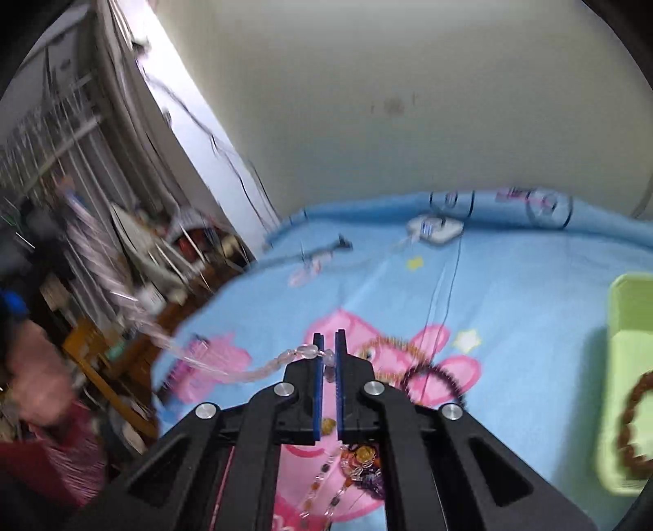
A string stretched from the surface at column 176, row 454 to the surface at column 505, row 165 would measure 39.9 cm.
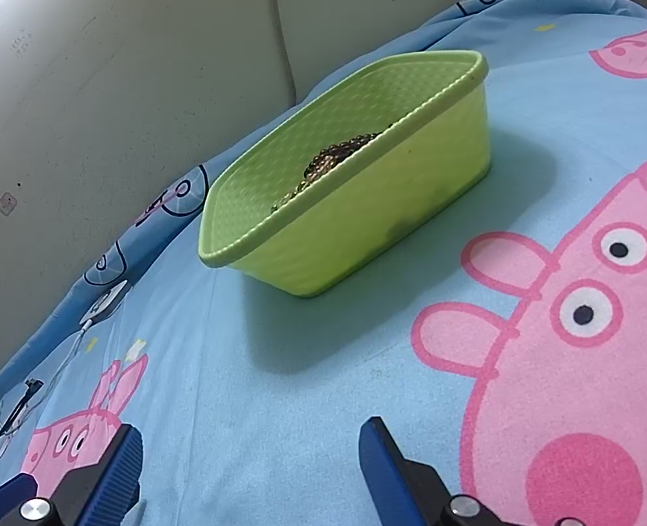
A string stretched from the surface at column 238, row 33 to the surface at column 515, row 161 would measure 34.0 cm.
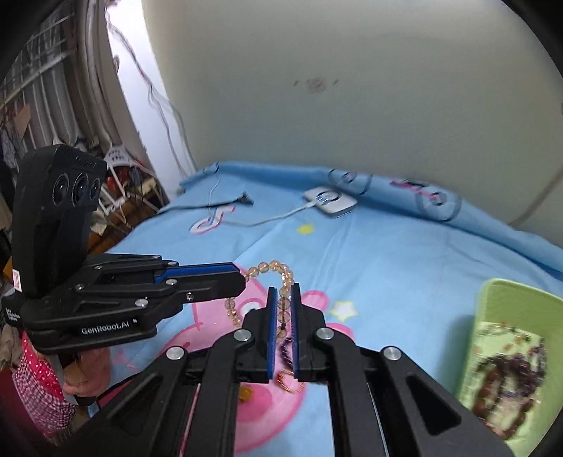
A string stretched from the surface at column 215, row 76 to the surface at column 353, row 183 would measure 41.0 cm.
